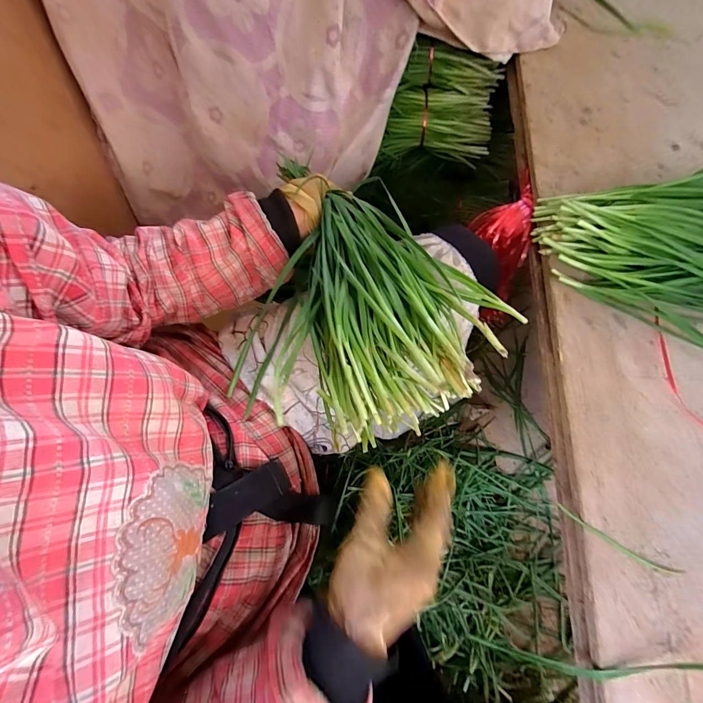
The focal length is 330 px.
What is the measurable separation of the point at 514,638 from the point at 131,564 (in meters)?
0.686

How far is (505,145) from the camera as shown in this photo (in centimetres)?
65.5

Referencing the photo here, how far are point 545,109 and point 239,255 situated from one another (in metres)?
0.455

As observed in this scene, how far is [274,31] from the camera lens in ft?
1.498

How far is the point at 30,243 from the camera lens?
0.181m

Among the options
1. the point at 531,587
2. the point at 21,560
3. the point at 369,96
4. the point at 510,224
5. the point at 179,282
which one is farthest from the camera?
the point at 531,587

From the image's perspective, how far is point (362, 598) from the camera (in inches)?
8.86

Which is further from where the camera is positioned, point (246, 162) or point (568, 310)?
point (246, 162)

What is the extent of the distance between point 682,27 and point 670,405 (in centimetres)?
59.6

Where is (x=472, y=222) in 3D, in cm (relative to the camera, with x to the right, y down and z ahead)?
(16.3, -17.5, 44.7)

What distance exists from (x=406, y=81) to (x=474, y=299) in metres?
0.448

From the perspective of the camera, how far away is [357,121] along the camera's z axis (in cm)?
51.9

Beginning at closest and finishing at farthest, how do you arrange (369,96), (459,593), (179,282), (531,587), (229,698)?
(229,698) < (179,282) < (369,96) < (459,593) < (531,587)

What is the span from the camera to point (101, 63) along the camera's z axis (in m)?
0.496

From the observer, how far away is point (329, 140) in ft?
1.749

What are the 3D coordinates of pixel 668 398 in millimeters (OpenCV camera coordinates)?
(319, 47, 333)

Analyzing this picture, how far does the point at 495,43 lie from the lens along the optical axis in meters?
0.461

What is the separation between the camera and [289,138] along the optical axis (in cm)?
53.2

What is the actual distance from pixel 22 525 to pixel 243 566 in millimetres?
174

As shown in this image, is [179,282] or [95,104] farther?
[95,104]

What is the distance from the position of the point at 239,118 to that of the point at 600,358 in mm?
600

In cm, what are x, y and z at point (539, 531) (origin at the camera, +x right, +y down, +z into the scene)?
(36.6, 35.0, 64.5)

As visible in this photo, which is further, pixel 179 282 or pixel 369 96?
pixel 369 96
